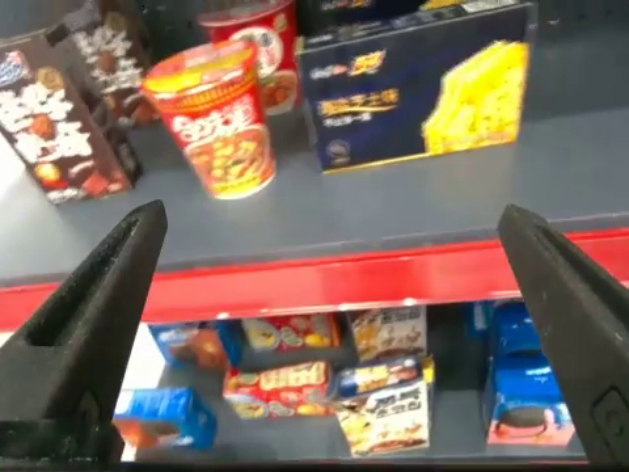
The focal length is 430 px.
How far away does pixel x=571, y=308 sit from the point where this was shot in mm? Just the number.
94

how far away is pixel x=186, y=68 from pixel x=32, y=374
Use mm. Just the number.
277

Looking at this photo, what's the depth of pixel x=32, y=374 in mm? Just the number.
69

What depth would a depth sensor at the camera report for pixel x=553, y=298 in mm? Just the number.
101

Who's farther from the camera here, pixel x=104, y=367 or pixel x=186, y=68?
pixel x=186, y=68

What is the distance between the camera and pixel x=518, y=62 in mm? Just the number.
277

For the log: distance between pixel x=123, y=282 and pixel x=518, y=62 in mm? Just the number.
279

